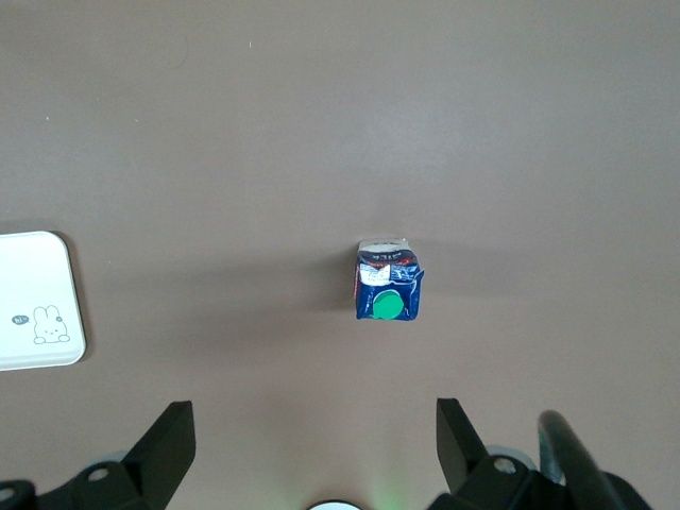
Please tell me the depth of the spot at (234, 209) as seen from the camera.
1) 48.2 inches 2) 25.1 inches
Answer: 2
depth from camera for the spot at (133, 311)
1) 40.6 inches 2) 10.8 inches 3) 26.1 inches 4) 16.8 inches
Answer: 3
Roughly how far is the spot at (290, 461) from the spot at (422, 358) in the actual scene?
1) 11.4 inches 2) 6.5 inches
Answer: 1
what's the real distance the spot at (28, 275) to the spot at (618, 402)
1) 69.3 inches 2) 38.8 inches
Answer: 2
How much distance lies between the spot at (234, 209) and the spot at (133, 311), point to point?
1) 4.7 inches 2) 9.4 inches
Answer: 2
